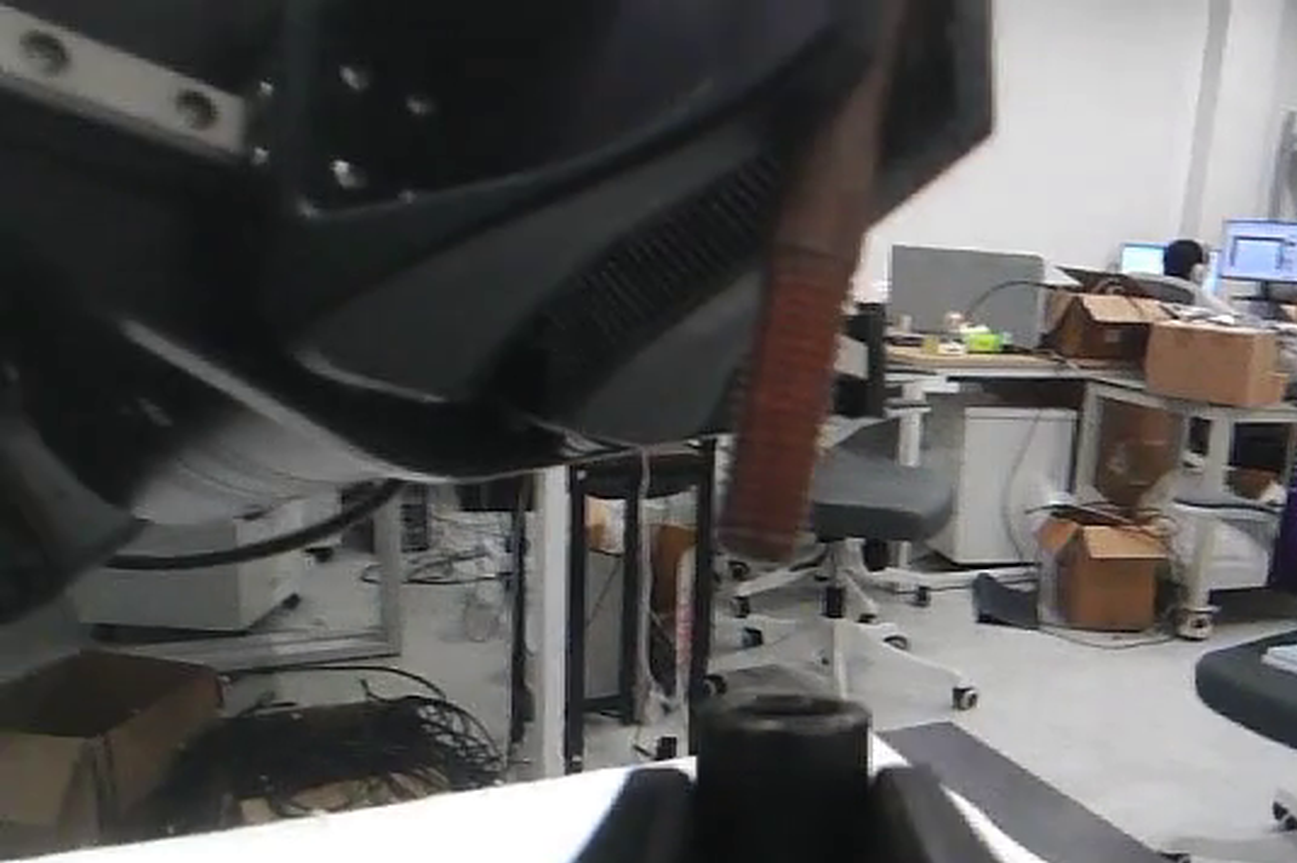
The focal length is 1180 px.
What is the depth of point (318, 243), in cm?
13.2
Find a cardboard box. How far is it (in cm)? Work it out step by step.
Position in the image: (1096, 568)
Opposite edges: (1044, 569), (1154, 583)
Apparent size = √((1154 − 1044)² + (583 − 569)²) = 111 px
Physical size ≈ 33.2 cm
Depth = focal length × physical size / apparent size = 1180 × 33.2 / 111 = 352.9 cm
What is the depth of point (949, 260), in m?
4.014
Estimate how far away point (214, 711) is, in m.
2.120
